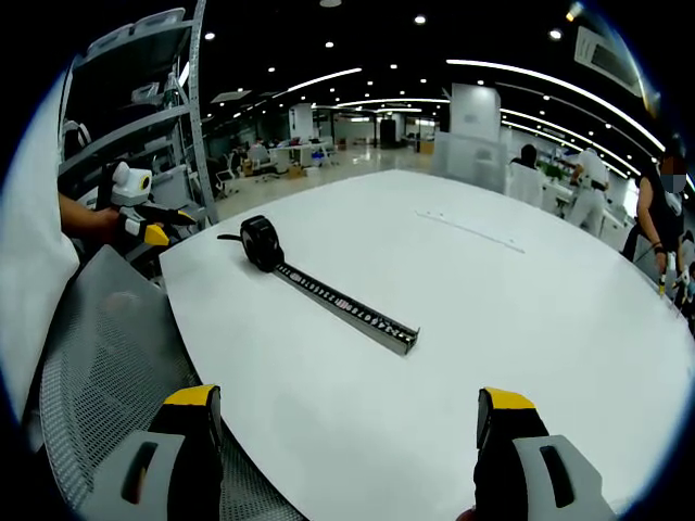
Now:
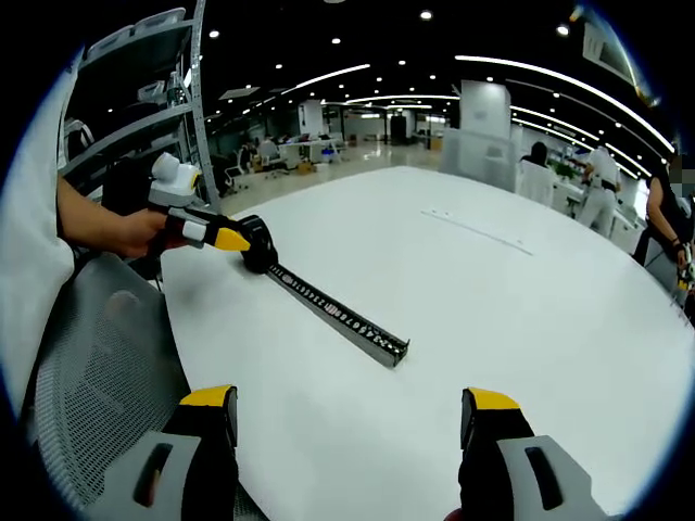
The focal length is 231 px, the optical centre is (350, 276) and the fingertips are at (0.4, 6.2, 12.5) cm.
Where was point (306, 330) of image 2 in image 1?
[316, 324]
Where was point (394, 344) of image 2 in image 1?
[405, 334]
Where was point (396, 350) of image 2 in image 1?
[407, 338]
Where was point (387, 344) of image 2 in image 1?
[398, 334]
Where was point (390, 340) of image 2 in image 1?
[400, 329]
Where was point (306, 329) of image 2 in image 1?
[316, 323]
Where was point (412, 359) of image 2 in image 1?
[421, 347]
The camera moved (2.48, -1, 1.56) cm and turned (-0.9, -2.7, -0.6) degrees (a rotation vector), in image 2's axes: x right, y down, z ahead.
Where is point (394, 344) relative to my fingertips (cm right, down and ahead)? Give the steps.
Same point in image 1: (405, 334)
Lens distortion: small
With the camera's turn undone = (405, 334) rotated by (0.9, 2.7, 0.6) degrees = (416, 331)
Parallax in x = 416 - 394 = 22 px
Pixels from centre = 416 - 350 = 66 px
Depth = (focal length * move right - pixels from centre * move ahead) / parallax = (231 * 2.48 - 66 * 1.56) / 22 = (572.88 - 102.96) / 22 = 469.92 / 22 = 21.4 cm
Right of the camera ≈ 4.3 cm
Down from the camera ≈ 6.7 cm
From the fingertips = (right, down, depth) - fingertips = (4.3, 6.7, 21.4) - (0.4, 6.2, 12.5) = (3.9, 0.5, 8.9) cm
Would the fingertips close on that exact spot? no
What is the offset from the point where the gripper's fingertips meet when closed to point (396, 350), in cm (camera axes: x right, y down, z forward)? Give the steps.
Same point in image 1: (407, 338)
Lens distortion: small
With the camera's turn undone = (407, 338) rotated by (0.9, 2.7, 0.6) degrees = (418, 336)
Parallax in x = 418 - 396 = 22 px
Pixels from centre = 418 - 350 = 68 px
Depth = (focal length * move right - pixels from centre * move ahead) / parallax = (231 * 2.48 - 68 * 1.56) / 22 = (572.88 - 106.08) / 22 = 466.8 / 22 = 21.2 cm
Right of the camera ≈ 4.5 cm
Down from the camera ≈ 7.1 cm
From the fingertips = (right, down, depth) - fingertips = (4.5, 7.1, 21.2) - (0.4, 6.2, 12.5) = (4.1, 0.9, 8.7) cm
Would the fingertips close on that exact spot? no
